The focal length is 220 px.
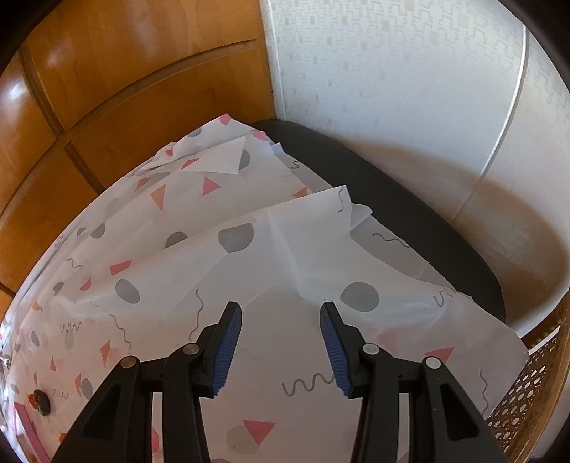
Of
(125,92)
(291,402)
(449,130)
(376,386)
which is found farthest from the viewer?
(125,92)

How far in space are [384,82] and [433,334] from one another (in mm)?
295

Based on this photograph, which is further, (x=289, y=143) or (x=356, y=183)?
(x=289, y=143)

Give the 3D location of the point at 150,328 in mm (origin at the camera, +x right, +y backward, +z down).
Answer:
(-134, -188, 83)

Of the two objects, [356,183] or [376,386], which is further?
[356,183]

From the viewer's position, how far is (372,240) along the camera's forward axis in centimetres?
22.1

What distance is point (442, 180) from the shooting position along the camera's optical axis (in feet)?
0.714

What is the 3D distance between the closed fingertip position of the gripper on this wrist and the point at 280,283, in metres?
0.062

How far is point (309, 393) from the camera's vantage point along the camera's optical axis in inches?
5.93

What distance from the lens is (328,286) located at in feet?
0.547

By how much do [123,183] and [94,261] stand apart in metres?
0.150

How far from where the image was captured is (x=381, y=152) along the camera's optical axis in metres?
0.282

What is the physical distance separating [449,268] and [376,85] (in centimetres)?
24.8

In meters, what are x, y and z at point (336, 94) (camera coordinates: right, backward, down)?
(0.089, -0.274, -0.243)

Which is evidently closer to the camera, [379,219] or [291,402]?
[291,402]

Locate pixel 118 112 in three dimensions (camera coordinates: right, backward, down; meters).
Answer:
(-0.255, -0.224, -0.215)

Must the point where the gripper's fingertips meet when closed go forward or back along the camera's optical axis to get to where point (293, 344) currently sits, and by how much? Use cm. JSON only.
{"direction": "forward", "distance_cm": 4.4}

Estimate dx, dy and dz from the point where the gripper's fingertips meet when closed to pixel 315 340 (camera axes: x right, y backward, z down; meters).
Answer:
(0.029, -0.043, 0.041)

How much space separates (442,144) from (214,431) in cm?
38.8

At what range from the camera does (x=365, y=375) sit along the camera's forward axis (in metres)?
0.065

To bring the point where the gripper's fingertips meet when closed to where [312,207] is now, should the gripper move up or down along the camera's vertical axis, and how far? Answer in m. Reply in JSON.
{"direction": "up", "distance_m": 0.072}

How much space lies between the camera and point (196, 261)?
0.180 metres

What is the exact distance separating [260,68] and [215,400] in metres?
0.515

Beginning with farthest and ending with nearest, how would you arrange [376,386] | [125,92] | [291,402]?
[125,92], [291,402], [376,386]

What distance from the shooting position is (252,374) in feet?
0.536

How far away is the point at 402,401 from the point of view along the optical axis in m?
0.132

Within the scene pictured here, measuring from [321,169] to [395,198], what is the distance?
108 millimetres
